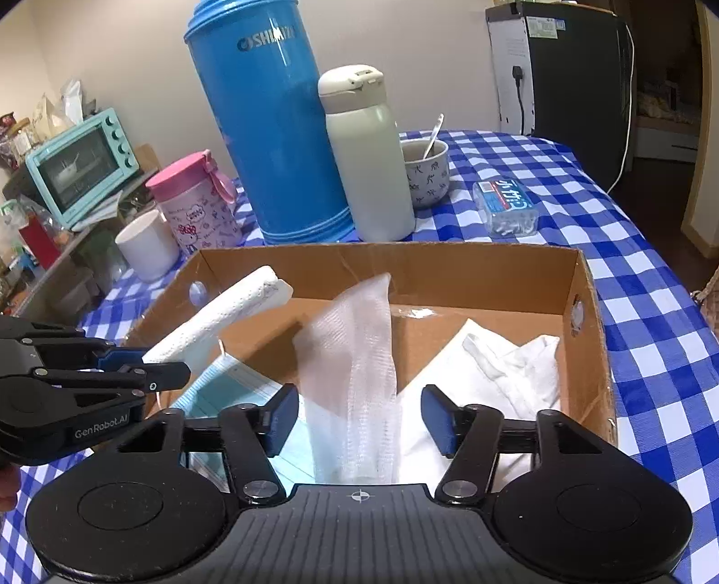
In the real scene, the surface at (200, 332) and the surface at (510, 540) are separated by 0.205 m, point to point.
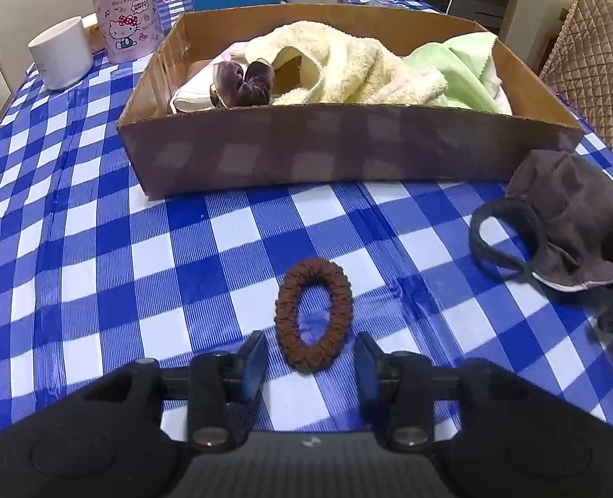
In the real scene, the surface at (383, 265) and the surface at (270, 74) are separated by 0.157 m, point to point.
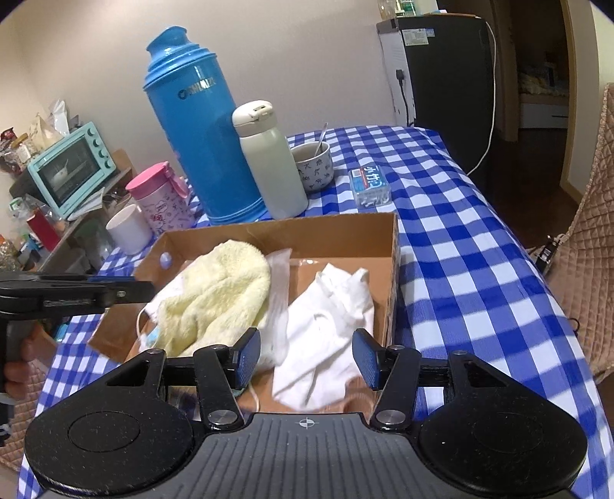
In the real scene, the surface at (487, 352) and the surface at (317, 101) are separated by 1.067 m, point to point.
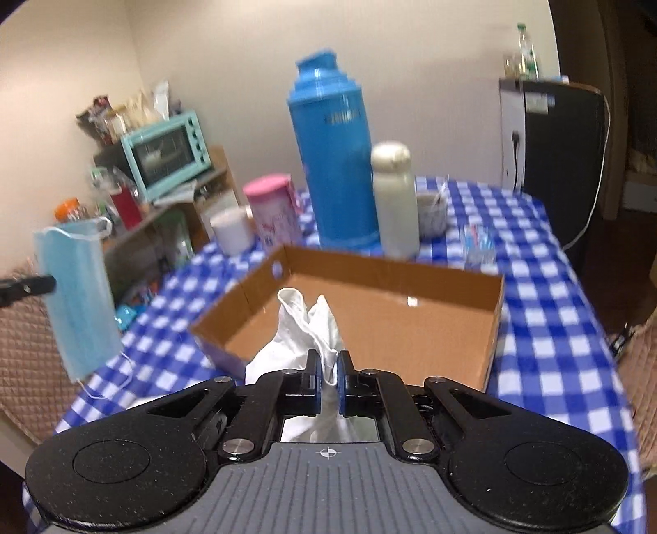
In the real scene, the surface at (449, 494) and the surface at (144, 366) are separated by 0.498 m, point to point.
